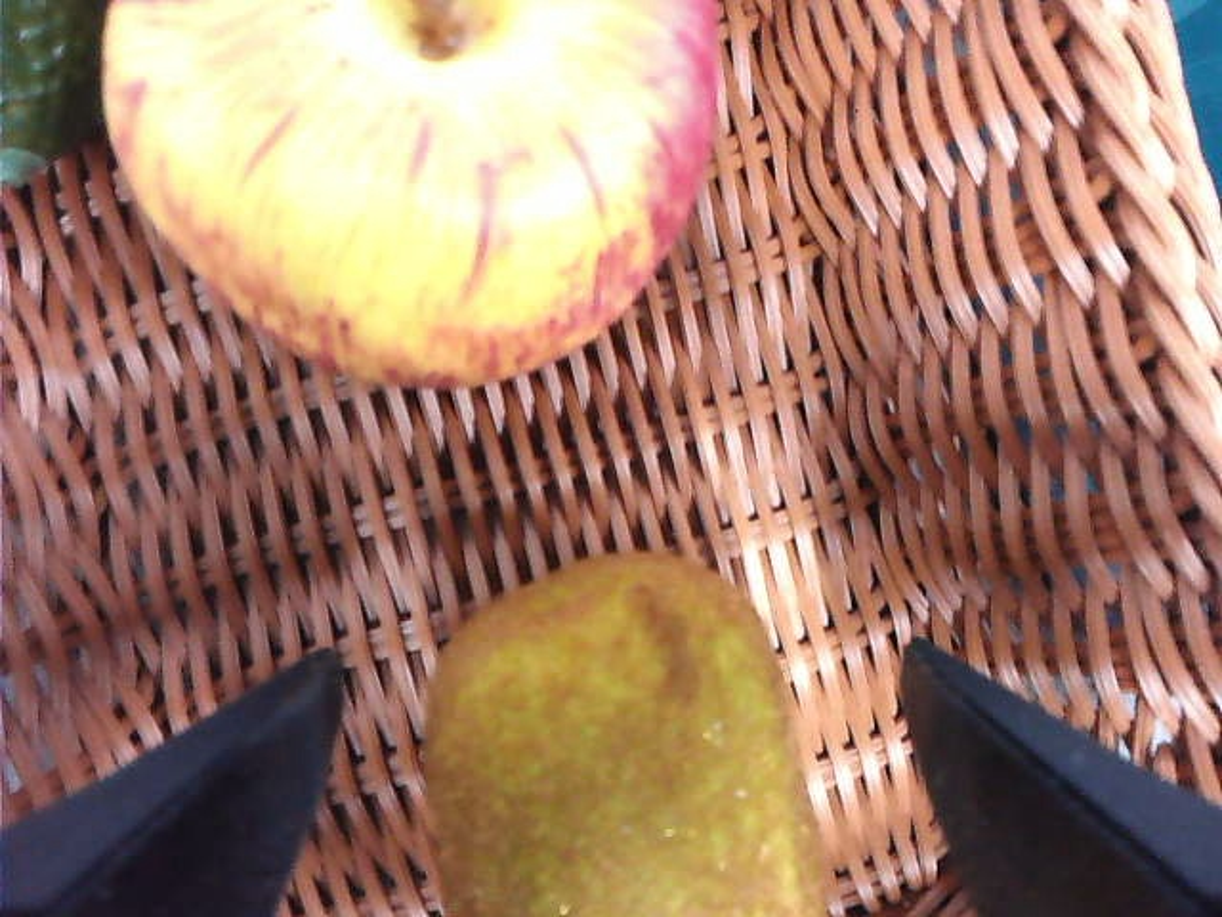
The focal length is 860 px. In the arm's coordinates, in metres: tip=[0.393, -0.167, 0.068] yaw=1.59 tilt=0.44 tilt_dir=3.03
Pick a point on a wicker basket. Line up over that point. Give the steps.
Wicker basket: at (909, 390)
Going straight down, the gripper lands at: (632, 667)
Offset right in the picture ≈ 0.048 m
Offset up in the picture ≈ 0.043 m
Picture right, in the arm's axes = (cos(yaw), sin(yaw)) = (cos(1.59), sin(1.59)) = (-0.019, 1.000)
Picture up, in the arm's axes = (-sin(yaw), cos(yaw)) = (-1.000, -0.019)
Move = offset right × picture right + offset up × picture up = 0.048 × (-0.019, 1.000) + 0.043 × (-1.000, -0.019) = (-0.044, 0.047) m
Goal = tip + move = (0.393, -0.167) + (-0.044, 0.047) = (0.349, -0.120) m
Length of the move = √((-0.044)² + 0.047²) = 0.064 m
Lined up to begin with (within 0.02 m)? 0.064 ≥ 0.02, so no
